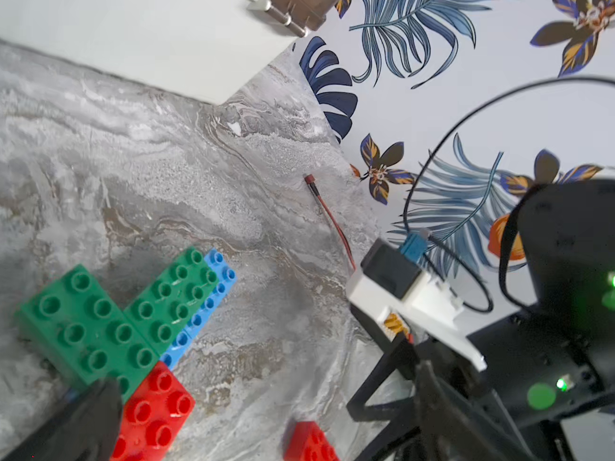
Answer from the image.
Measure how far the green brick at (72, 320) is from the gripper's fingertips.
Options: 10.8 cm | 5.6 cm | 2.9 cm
10.8 cm
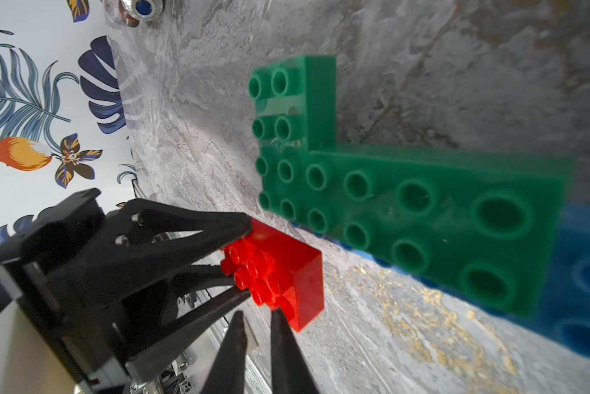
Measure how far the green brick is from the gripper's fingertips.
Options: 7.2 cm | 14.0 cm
7.2 cm
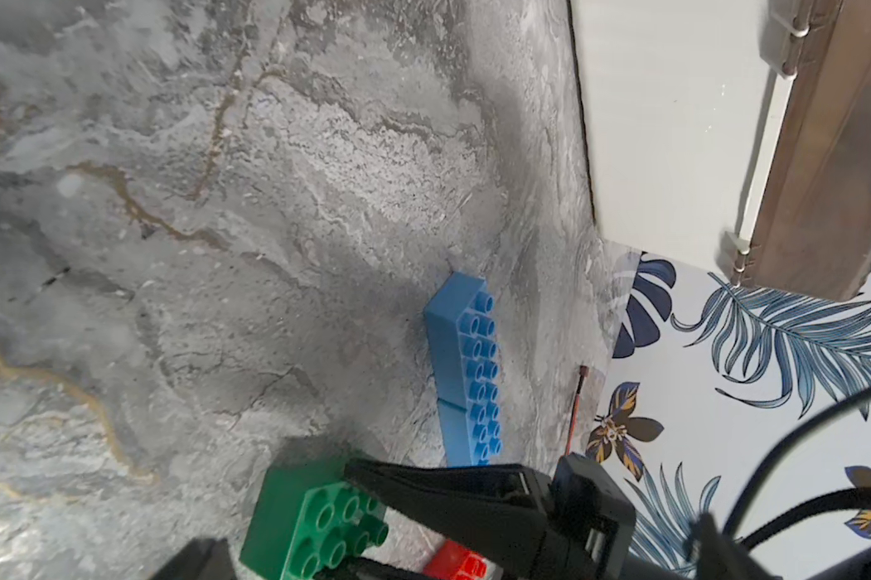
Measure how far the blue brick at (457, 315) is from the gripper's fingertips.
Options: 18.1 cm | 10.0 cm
18.1 cm
